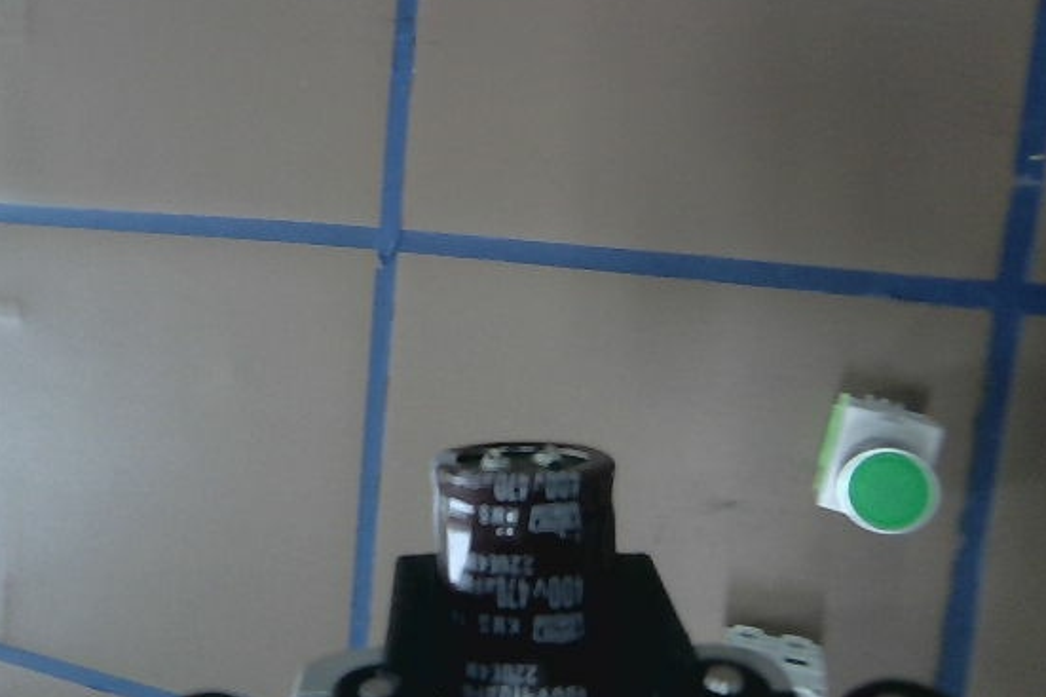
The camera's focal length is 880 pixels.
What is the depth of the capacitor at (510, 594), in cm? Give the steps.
True size ≈ 2.5 cm
Edge pixels: (446, 595), (613, 593)
Apparent size = √((613 - 446)² + (595 - 593)²) = 167 px
Distance = focal length × true size / apparent size = 880 × 2.5 / 167 = 13.2 cm
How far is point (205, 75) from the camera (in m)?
0.408
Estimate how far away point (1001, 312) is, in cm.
30.2
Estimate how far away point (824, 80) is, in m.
0.317
